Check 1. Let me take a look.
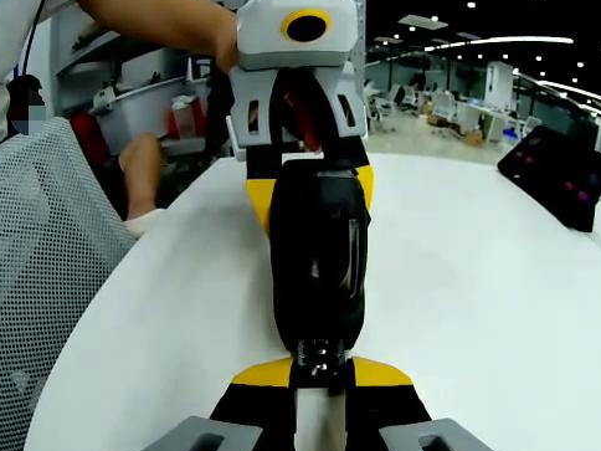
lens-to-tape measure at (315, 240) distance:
11.1 centimetres.
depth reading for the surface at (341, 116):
16.9 centimetres.
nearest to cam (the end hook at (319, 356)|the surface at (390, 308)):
The end hook at (319, 356).
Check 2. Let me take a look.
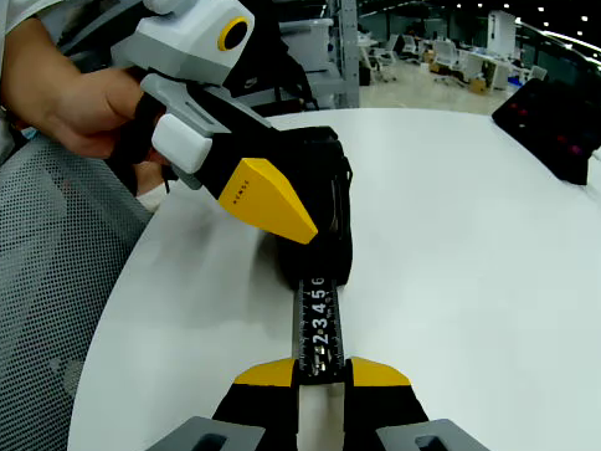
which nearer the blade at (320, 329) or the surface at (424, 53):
The blade at (320, 329).
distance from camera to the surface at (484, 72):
287.2 centimetres.
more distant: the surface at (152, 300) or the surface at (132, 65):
The surface at (152, 300).
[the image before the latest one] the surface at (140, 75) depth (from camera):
173.7 centimetres.
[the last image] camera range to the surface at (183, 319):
16.3 centimetres.
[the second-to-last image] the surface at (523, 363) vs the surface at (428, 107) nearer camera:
The surface at (523, 363).
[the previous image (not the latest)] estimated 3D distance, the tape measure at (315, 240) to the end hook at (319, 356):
5.7 centimetres.
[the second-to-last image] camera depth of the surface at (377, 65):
449.8 centimetres.
